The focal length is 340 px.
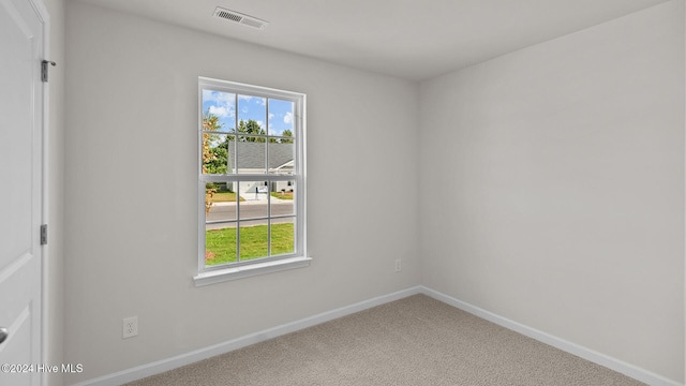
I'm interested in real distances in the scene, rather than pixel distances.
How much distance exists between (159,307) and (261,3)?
7.06ft

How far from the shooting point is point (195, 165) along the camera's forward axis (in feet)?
8.27

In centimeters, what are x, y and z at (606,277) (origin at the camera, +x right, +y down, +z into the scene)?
(190, 61, 245)

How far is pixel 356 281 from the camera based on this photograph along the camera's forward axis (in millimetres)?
3443

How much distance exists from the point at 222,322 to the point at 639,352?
2.96 m

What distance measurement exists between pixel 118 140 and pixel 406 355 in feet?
8.39

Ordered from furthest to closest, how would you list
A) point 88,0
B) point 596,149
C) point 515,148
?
point 515,148
point 596,149
point 88,0

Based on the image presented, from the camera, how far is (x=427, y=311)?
3.43 m

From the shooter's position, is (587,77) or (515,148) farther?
(515,148)

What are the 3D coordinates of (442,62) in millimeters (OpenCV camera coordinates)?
(949, -1246, 3252)

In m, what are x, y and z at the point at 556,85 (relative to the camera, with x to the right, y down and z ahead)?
(1.69, -0.85, 2.68)

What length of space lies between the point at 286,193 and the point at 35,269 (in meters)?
1.83

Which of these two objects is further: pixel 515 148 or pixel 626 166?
pixel 515 148

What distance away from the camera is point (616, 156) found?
7.79 ft

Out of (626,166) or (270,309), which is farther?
(270,309)

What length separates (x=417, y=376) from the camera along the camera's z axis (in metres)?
2.34

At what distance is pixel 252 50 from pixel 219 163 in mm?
952

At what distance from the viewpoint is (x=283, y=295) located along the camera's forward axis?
9.71 feet

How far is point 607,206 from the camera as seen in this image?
7.98ft

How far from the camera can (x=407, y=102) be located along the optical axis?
3.82m

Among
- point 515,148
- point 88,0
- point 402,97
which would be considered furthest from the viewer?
point 402,97

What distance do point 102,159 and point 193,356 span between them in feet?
4.98

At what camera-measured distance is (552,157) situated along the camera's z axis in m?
2.73
